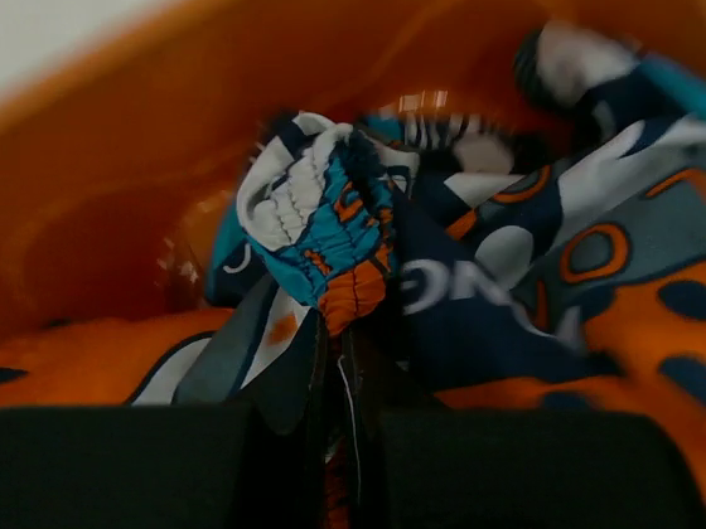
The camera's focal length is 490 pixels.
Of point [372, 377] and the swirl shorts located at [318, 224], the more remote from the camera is the swirl shorts located at [318, 224].
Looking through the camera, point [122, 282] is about 8.5 in away.
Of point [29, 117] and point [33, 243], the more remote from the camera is point [33, 243].
